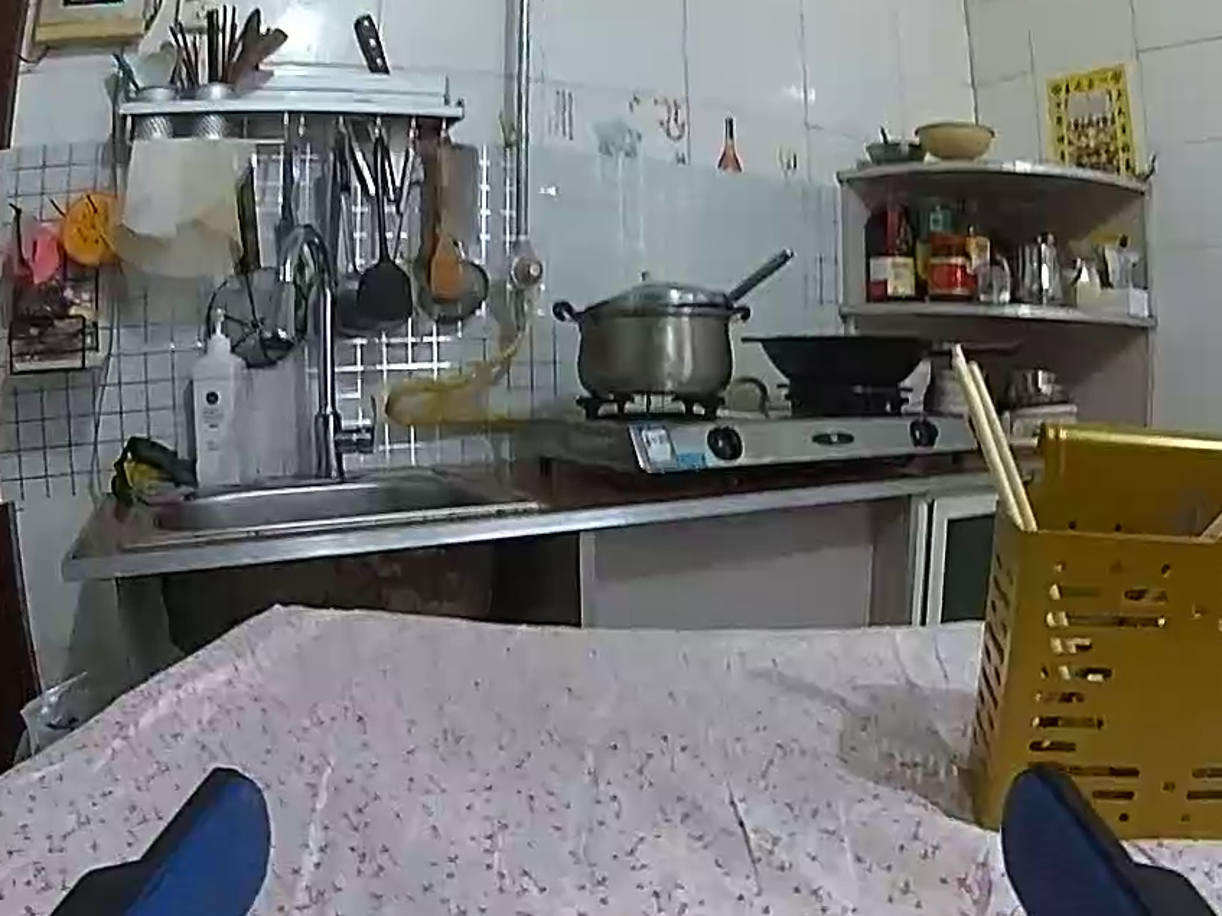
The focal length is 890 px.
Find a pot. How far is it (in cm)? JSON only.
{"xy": [649, 339], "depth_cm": 132.2}
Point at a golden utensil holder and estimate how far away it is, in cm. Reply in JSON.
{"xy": [1172, 672], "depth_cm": 30.0}
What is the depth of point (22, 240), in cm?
115.4
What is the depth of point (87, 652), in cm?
132.0
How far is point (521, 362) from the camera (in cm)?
162.9
